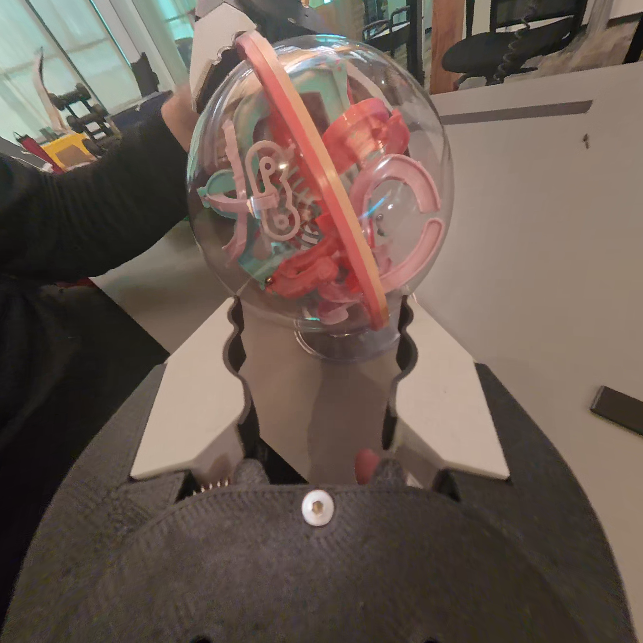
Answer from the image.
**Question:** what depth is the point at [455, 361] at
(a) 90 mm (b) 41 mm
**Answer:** (a)

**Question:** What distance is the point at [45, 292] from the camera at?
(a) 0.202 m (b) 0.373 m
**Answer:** (b)

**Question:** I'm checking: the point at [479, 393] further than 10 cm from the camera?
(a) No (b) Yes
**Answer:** (a)

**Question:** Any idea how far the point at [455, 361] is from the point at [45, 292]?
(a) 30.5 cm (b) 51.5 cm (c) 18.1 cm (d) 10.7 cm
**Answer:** (b)

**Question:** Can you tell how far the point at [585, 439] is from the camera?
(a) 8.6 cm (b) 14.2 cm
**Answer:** (b)

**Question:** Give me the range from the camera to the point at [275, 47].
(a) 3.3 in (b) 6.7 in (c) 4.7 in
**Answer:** (c)

